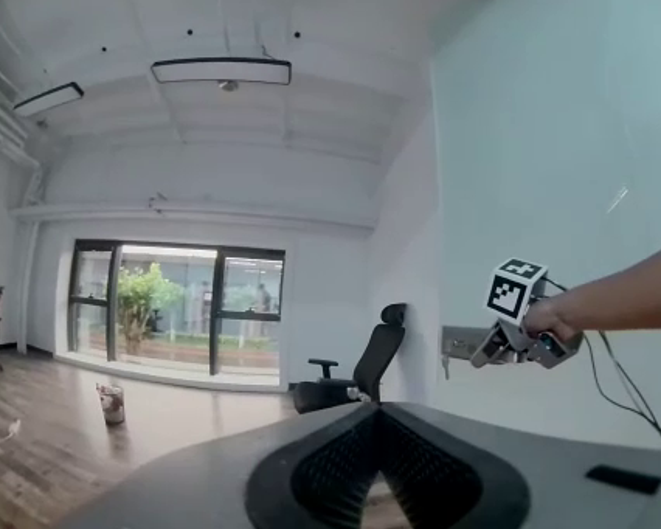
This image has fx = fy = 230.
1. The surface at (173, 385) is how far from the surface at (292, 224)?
2.66 metres
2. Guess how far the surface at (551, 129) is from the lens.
0.35 metres
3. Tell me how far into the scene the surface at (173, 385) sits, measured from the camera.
2.65 metres
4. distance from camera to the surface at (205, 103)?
2.61 metres
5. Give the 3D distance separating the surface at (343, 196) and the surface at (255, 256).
1.48 metres
